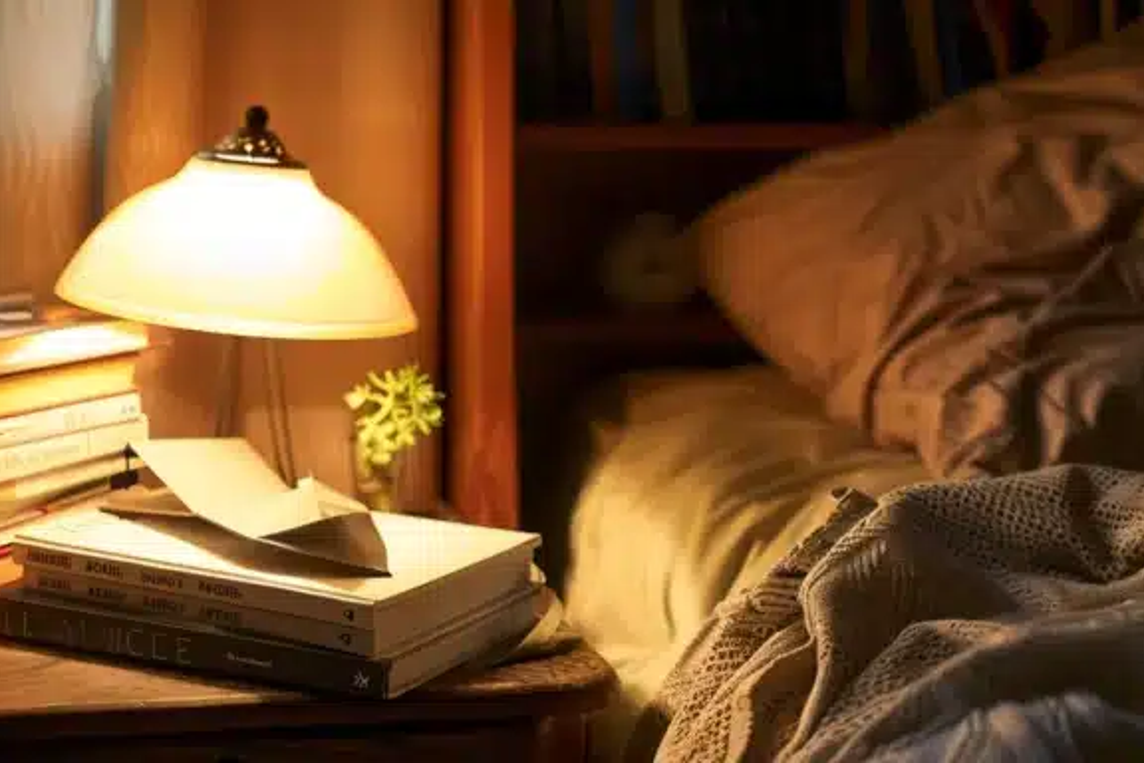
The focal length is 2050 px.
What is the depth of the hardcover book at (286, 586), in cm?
125.2
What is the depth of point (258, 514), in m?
1.305
